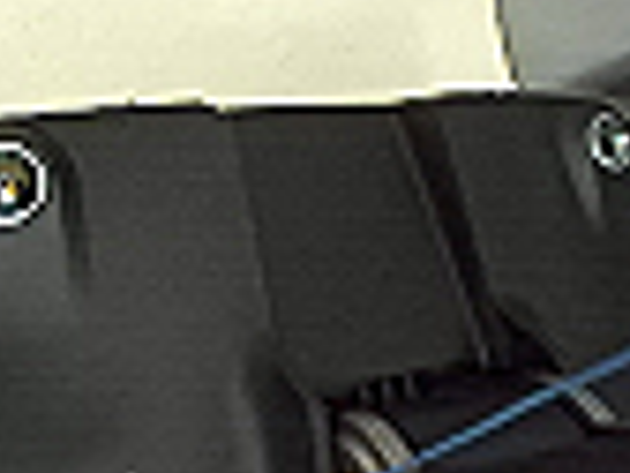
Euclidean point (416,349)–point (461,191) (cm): 13.9
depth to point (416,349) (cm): 56.0
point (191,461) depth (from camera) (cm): 43.4
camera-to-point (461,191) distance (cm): 59.3
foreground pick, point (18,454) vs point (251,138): point (18,454)
